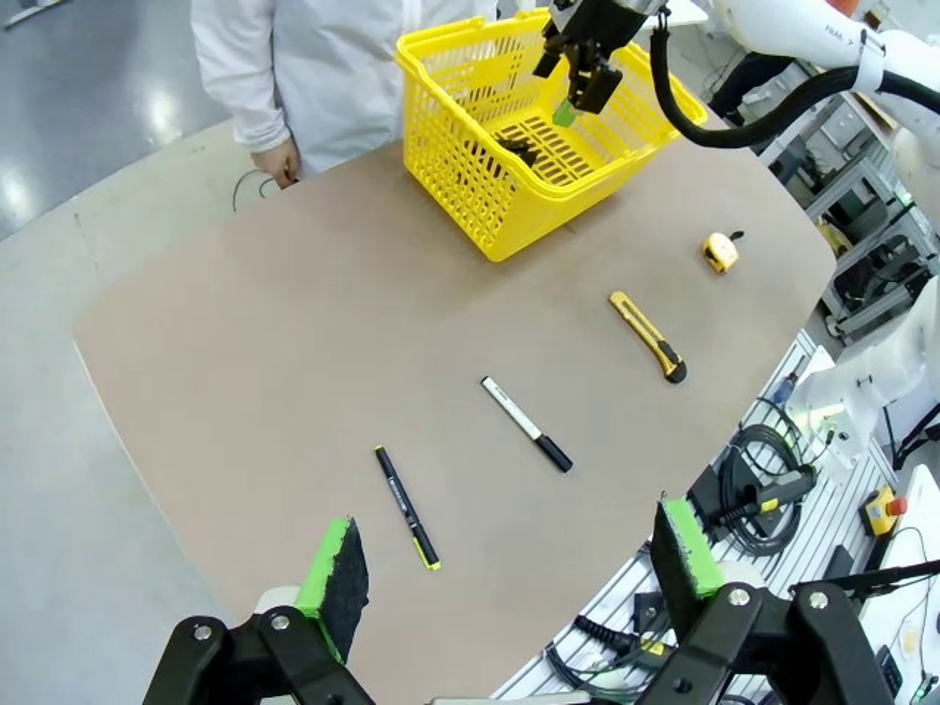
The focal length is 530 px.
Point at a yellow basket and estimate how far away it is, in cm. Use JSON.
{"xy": [475, 91], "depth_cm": 64.5}
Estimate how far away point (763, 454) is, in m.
0.838
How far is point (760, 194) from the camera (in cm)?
89.5
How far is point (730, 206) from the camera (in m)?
0.846
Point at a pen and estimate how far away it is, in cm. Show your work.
Location: (544, 441)
Edge pixels: (482, 379), (569, 468)
Size in pixels = sqrt((569 - 482)^2 + (468 - 379)^2) = 124 px
True size: about 13.7 cm
Distance from the camera = focal length * true size / size in pixels = 530 * 13.7 / 124 = 58.6 cm
